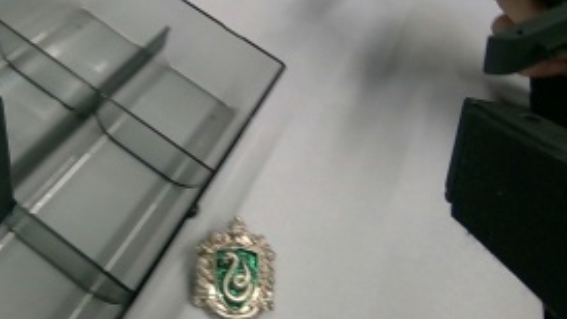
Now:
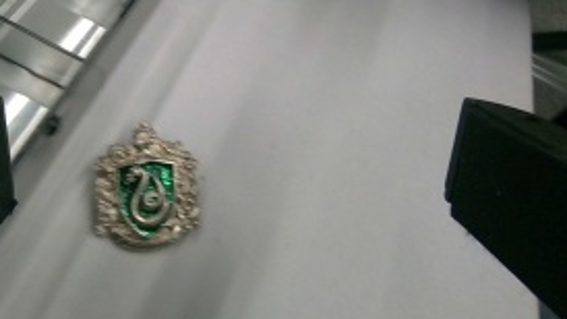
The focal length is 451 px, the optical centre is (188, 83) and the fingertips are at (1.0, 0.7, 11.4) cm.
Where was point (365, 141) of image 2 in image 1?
[398, 254]
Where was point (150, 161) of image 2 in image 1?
[240, 249]
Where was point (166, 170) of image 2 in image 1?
[253, 258]
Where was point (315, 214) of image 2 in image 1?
[362, 312]
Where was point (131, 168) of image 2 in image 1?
[226, 252]
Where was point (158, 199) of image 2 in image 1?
[244, 281]
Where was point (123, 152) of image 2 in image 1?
[220, 238]
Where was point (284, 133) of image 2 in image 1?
[337, 239]
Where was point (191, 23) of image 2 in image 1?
[264, 139]
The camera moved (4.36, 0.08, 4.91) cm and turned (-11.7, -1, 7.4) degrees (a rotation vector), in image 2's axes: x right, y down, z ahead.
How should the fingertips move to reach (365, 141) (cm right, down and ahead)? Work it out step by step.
Match in image 1: (398, 254)
Lens distortion: small
Corrected for the turn = (398, 254) rotated by (11.7, 1, -7.4) degrees = (411, 129)
Parallax in x = 411 - 365 = 46 px
Pixels from centre = 411 - 188 = 223 px
Depth = (focal length * move right - pixels from centre * move ahead) / parallax = (451 * 4.36 - 223 * 4.91) / 46 = (1966.36 - 1094.93) / 46 = 871.43 / 46 = 18.9 cm
Right of the camera = (x - centre x) * depth / focal length = (365 - 188) * 18.9 / 451 = 7.4 cm
Down from the camera = (y - centre y) * depth / focal length = (141 - 83) * 18.9 / 451 = 2.4 cm
From the fingertips = (right, down, depth) - fingertips = (7.4, 2.4, 18.9) - (1.0, 0.7, 11.4) = (6.4, 1.7, 7.5) cm
Is that point where the fingertips would close? no
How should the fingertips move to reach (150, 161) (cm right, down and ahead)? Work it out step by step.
Match in image 1: (240, 249)
Lens distortion: small
Corrected for the turn = (240, 249) rotated by (11.7, 1, -7.4) degrees = (259, 143)
Parallax in x = 259 - 150 = 109 px
Pixels from centre = 259 - 188 = 71 px
Depth = (focal length * move right - pixels from centre * move ahead) / parallax = (451 * 4.36 - 71 * 4.91) / 109 = (1966.36 - 348.61) / 109 = 1617.75 / 109 = 14.8 cm
Right of the camera = (x - centre x) * depth / focal length = (150 - 188) * 14.8 / 451 = -1.2 cm
Down from the camera = (y - centre y) * depth / focal length = (161 - 83) * 14.8 / 451 = 2.6 cm
From the fingertips = (right, down, depth) - fingertips = (-1.2, 2.6, 14.8) - (1.0, 0.7, 11.4) = (-2.2, 1.9, 3.4) cm
Is that point where the fingertips would close? no
